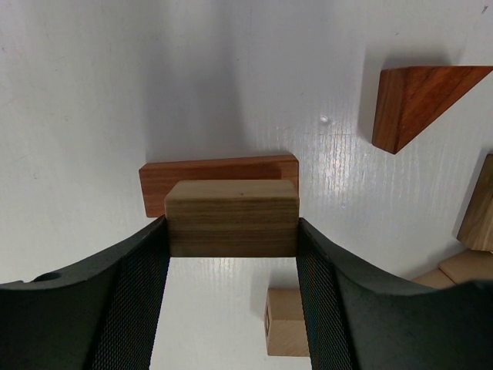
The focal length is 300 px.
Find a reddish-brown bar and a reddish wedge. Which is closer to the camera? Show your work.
Reddish-brown bar: pixel (219, 169), depth ~ 17.1 cm
Reddish wedge: pixel (416, 95), depth ~ 14.2 cm
Depths: 14.2 < 17.1
Closer: reddish wedge
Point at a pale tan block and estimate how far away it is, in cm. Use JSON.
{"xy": [232, 212], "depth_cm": 13.4}
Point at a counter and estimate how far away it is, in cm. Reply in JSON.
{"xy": [93, 92], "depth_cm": 16.6}
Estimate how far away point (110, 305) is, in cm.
8.0
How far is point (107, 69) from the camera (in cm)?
16.3
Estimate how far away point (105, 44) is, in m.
0.159
